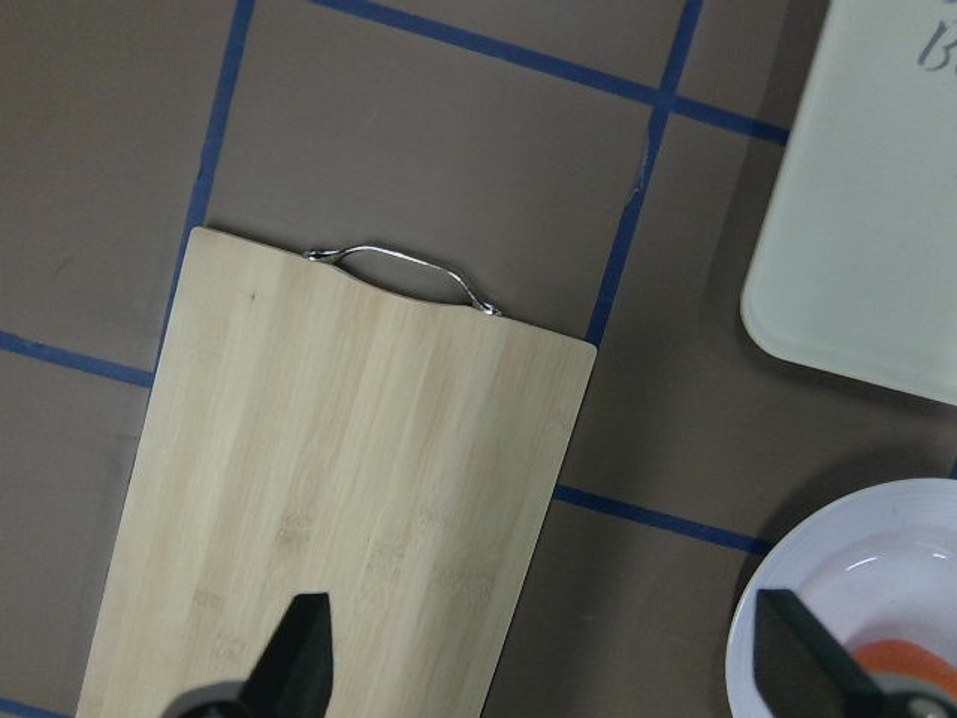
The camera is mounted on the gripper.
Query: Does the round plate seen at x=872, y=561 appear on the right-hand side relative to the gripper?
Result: Yes.
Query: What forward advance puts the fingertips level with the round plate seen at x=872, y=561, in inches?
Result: 10.0
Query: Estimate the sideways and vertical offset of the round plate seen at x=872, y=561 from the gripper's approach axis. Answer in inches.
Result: right: 8.8; down: 3.7
